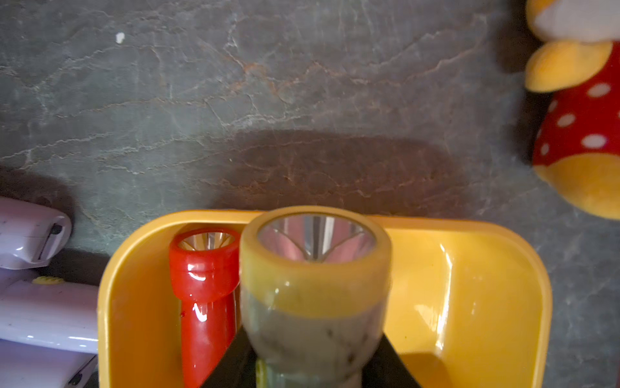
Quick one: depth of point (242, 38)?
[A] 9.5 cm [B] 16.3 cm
B
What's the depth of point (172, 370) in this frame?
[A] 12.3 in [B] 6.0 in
B
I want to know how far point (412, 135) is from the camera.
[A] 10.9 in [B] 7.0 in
B
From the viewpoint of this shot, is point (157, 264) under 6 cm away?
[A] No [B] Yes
A
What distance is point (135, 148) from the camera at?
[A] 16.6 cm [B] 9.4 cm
A
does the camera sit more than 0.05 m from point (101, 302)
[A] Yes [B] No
A
